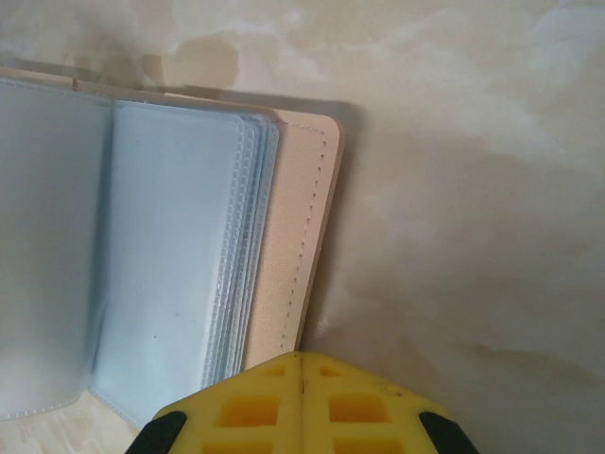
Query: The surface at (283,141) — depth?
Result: 87 millimeters
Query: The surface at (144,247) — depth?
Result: 103 millimeters
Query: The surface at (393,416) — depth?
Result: 63 millimeters
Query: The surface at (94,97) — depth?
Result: 102 millimeters
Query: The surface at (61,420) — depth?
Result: 145 millimeters
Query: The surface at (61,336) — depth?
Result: 109 millimeters
